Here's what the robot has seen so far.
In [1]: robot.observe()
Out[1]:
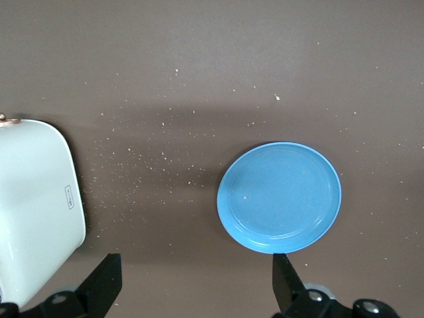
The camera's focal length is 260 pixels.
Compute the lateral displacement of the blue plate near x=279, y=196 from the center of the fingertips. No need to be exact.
Right by 12 centimeters.
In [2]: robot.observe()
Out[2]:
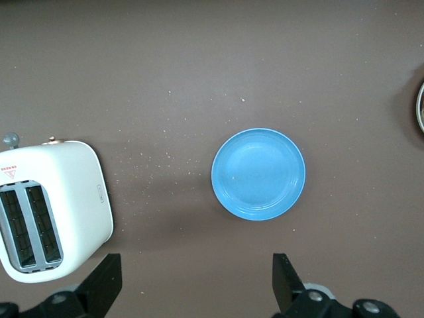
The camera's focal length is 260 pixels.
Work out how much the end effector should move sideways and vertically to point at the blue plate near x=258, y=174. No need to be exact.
Right by 10 centimeters, up by 0 centimeters.
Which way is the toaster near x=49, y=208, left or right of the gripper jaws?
Left.
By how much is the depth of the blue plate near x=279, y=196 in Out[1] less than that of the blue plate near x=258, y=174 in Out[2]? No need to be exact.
13 centimeters.
